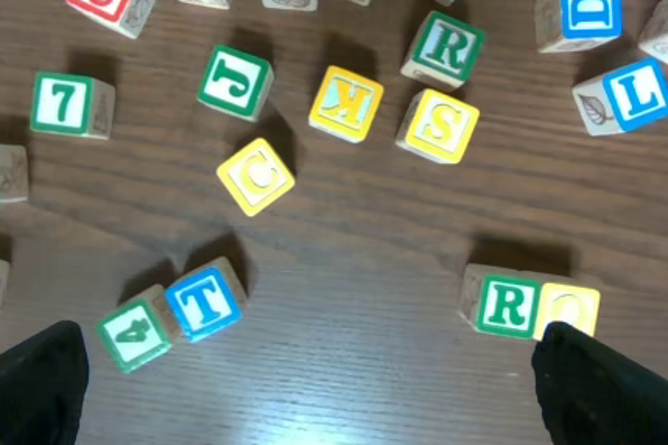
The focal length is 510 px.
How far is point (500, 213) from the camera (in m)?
0.283
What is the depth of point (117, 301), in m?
0.285
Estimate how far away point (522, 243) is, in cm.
28.4
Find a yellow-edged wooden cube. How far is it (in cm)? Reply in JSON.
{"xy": [439, 120], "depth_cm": 25.3}
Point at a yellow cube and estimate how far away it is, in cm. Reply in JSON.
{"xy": [257, 178], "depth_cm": 25.4}
